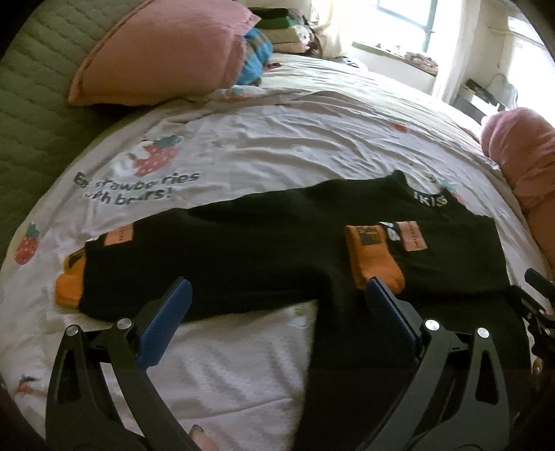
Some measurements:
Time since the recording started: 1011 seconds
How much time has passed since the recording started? 1011 seconds have passed since the recording started.
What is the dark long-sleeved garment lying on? It is lying on a bed with a white strawberry-print cover.
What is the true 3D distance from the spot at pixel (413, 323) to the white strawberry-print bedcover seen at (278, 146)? 33.4 centimeters.
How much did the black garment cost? Can't tell from the photo.
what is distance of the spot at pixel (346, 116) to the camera 46.1 centimeters.
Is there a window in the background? Yes, there is a window in the background.
